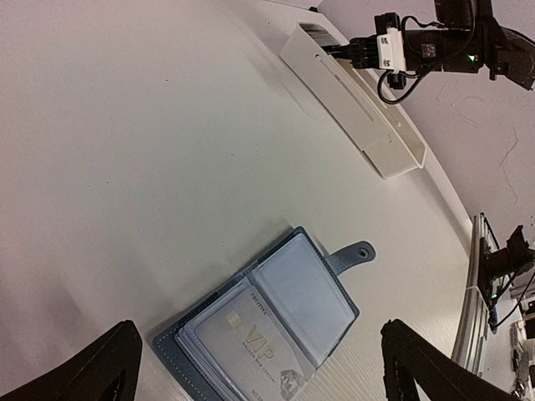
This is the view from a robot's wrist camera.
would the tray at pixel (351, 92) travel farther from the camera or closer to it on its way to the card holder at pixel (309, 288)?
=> closer
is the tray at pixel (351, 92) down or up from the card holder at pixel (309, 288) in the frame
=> up
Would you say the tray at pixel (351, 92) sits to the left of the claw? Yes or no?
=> no
